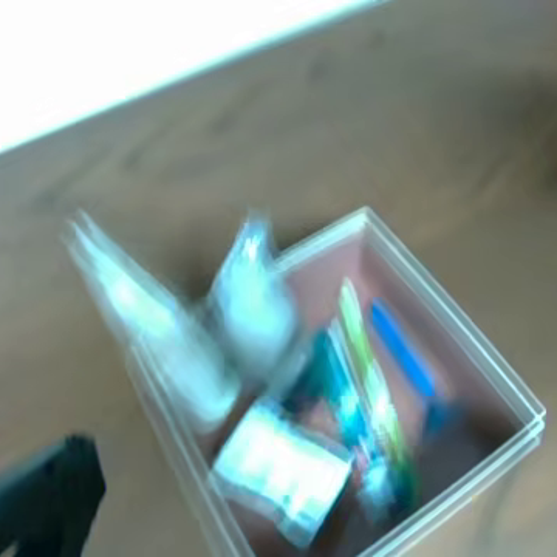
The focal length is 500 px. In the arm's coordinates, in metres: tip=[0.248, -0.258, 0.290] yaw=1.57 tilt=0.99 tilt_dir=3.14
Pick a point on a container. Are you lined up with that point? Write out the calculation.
Container: at (356, 249)
Where the gripper would land if lowered straight down: (323, 542)
Gap right in the picture ≈ 0.025 m
Gap up in the picture ≈ 0.210 m
Picture right, in the arm's axes = (cos(yaw), sin(yaw)) = (cos(1.57), sin(1.57)) = (0.001, 1.000)
Picture up, in the arm's axes = (-sin(yaw), cos(yaw)) = (-1.000, 0.001)
Move = gap right · picture right + gap up · picture up = 0.025 · (0.001, 1.000) + 0.210 · (-1.000, 0.001) = (-0.210, 0.025) m
New position = tip + move = (0.248, -0.258) + (-0.210, 0.025) = (0.038, -0.233) m
Length of the move = √((-0.210)² + 0.025²) = 0.211 m
Lined up (within 0.02 m)? 0.211 ≥ 0.02, so no
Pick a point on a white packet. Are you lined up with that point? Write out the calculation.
White packet: at (160, 333)
Where the gripper would land if lowered straight down: (323, 542)
Gap right in the picture ≈ -0.091 m
Gap up in the picture ≈ 0.095 m
Picture right, in the arm's axes = (cos(yaw), sin(yaw)) = (cos(1.57), sin(1.57)) = (0.001, 1.000)
Picture up, in the arm's axes = (-sin(yaw), cos(yaw)) = (-1.000, 0.001)
Move = gap right · picture right + gap up · picture up = -0.091 · (0.001, 1.000) + 0.095 · (-1.000, 0.001) = (-0.095, -0.091) m
New position = tip + move = (0.248, -0.258) + (-0.095, -0.091) = (0.153, -0.349) m
Length of the move = √((-0.095)² + (-0.091)²) = 0.132 m
Lined up (within 0.02 m)? 0.132 ≥ 0.02, so no
